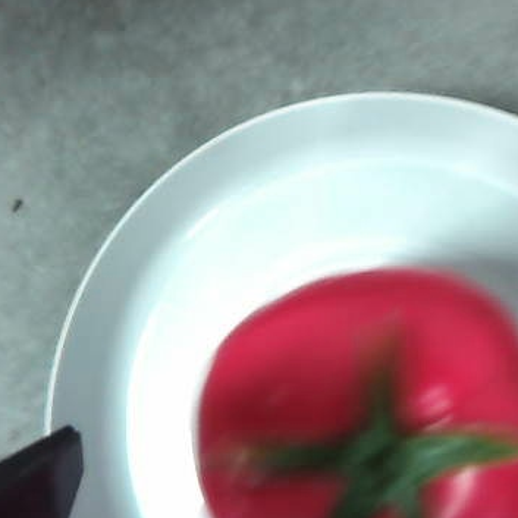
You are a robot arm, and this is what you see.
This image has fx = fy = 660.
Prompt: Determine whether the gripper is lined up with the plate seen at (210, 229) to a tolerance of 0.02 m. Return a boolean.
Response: False

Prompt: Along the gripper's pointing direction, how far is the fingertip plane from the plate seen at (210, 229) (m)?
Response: 0.089 m.

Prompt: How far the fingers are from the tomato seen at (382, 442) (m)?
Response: 0.010 m.

